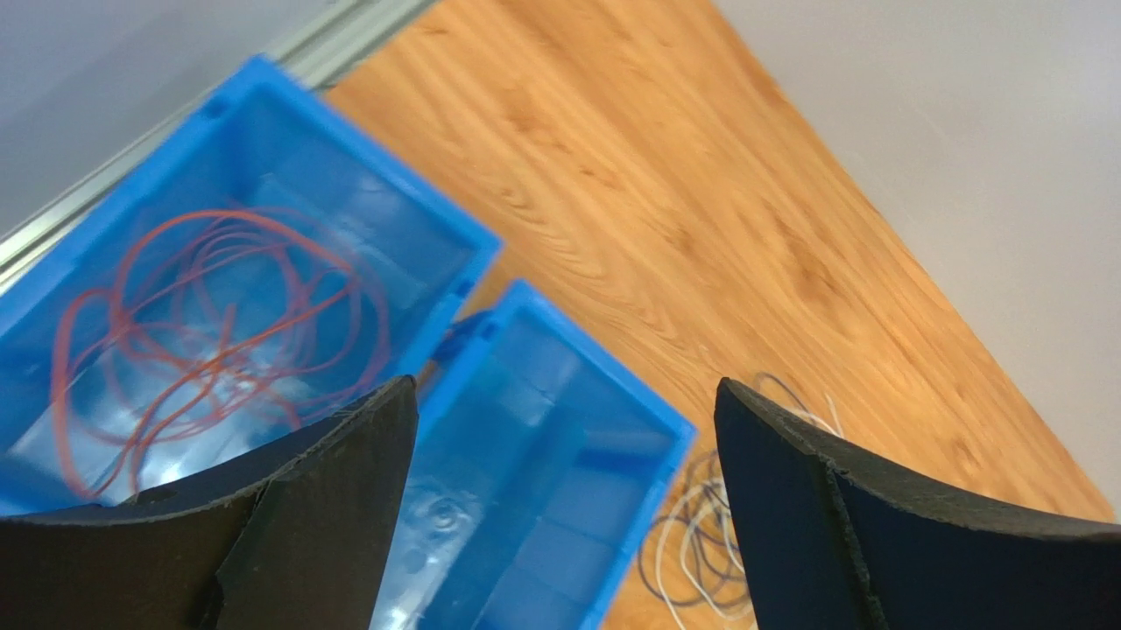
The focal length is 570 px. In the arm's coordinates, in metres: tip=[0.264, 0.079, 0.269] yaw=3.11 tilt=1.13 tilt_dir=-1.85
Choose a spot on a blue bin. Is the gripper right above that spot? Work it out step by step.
Blue bin: at (554, 443)
Going straight down, the gripper lands at: (385, 415)
Gap right in the picture ≈ 0.126 m
Gap up in the picture ≈ -0.017 m
Picture right, in the arm's axes = (cos(yaw), sin(yaw)) = (cos(3.11), sin(3.11)) = (-1.000, 0.032)
Picture up, in the arm's axes = (-sin(yaw), cos(yaw)) = (-0.032, -1.000)
Move = gap right × picture right + gap up × picture up = 0.126 × (-1.000, 0.032) + (-0.017) × (-0.032, -1.000) = (-0.125, 0.021) m
Goal = tip + move = (0.264, 0.079) + (-0.125, 0.021) = (0.139, 0.100) m
Distance to move = √((-0.125)² + 0.021²) = 0.127 m
Lined up (within 0.02 m)? 0.127 ≥ 0.02, so no
